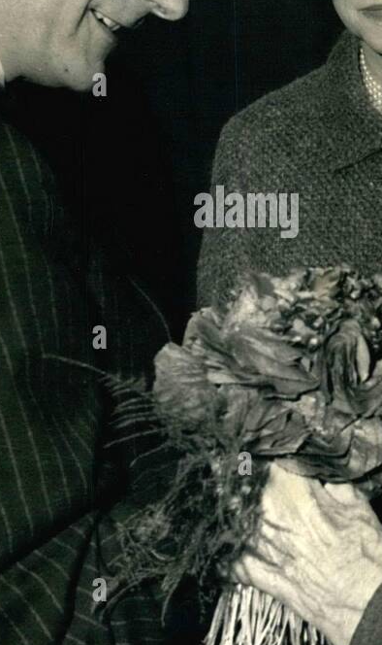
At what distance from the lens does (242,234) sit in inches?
98.5

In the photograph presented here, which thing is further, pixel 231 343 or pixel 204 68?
pixel 204 68

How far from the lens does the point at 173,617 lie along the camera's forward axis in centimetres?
235

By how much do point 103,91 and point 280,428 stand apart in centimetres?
76

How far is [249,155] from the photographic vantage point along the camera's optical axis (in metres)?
2.51

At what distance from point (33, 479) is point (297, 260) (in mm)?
627

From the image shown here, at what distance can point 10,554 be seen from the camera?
2.24m

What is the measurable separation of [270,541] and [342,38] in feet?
3.07

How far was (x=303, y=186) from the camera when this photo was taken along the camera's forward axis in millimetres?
2492

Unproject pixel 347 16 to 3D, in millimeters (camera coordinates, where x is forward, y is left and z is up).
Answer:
(2456, -288, 562)

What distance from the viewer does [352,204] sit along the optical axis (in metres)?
2.47

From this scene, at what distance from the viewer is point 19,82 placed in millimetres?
2399

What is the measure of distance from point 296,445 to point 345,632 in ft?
1.02

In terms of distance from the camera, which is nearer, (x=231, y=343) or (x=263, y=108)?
(x=231, y=343)

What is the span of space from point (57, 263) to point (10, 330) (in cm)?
15

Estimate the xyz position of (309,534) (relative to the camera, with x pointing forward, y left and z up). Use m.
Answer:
(2.17, -0.19, -0.34)

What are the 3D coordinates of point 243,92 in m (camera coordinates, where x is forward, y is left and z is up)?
(2.51, -0.10, 0.43)

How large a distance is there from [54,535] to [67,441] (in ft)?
0.51

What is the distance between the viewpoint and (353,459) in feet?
7.03

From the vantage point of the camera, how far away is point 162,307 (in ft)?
8.19
